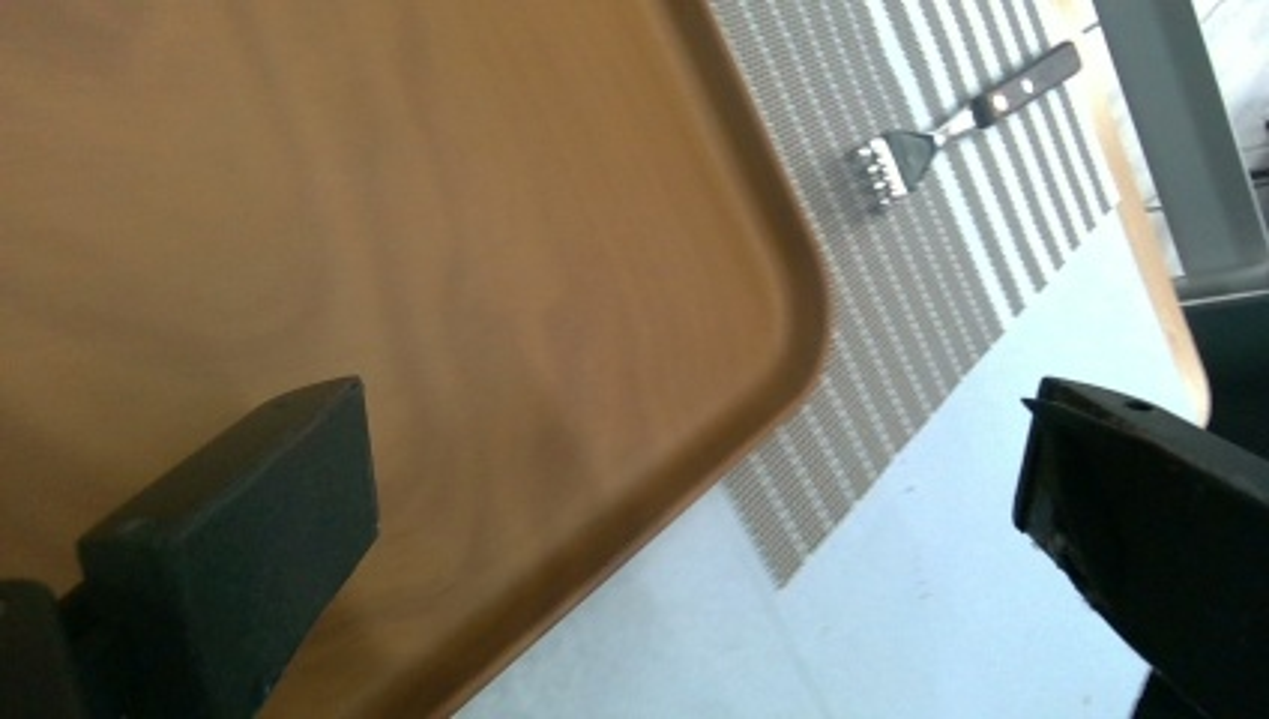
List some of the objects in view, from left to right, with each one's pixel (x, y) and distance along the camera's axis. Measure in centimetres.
1. brown wooden tray: [564, 262], 14.8 cm
2. striped gray placemat: [923, 289], 22.8 cm

